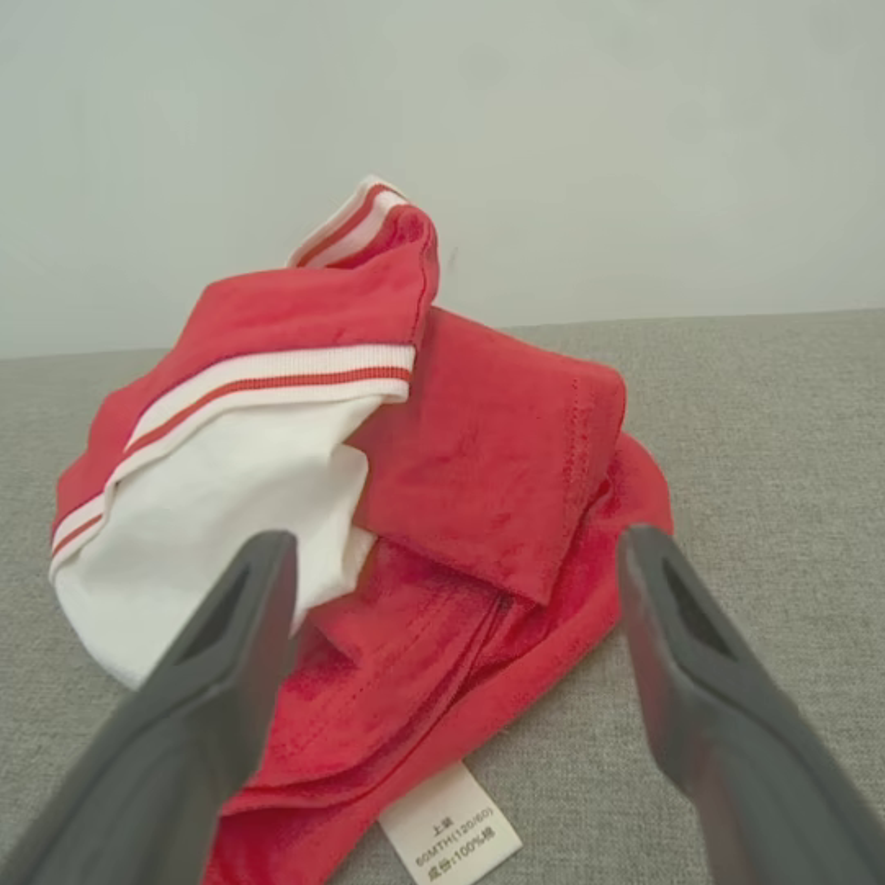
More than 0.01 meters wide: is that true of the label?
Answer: Yep
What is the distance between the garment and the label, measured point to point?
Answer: ~0.099 meters
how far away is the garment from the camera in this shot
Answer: ~0.219 meters
